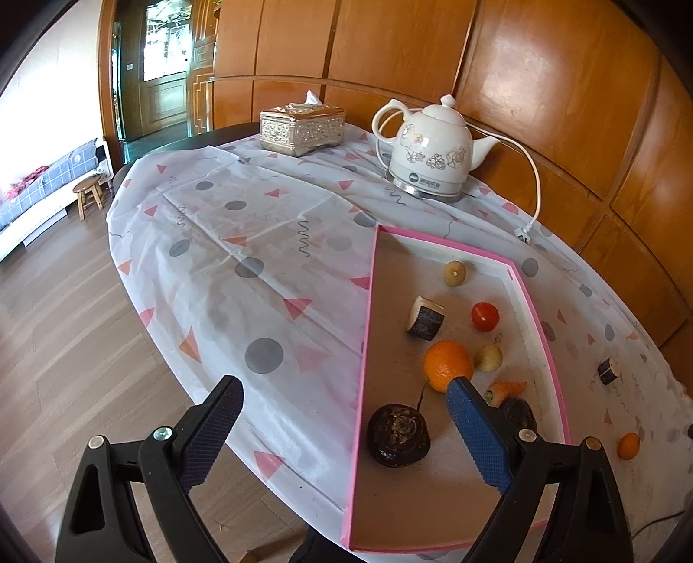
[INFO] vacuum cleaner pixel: Vacuum cleaner not visible
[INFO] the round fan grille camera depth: Not in view
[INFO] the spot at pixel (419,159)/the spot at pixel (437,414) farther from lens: The spot at pixel (419,159)
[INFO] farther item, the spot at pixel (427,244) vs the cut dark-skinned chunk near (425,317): The spot at pixel (427,244)
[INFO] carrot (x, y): (507,389)
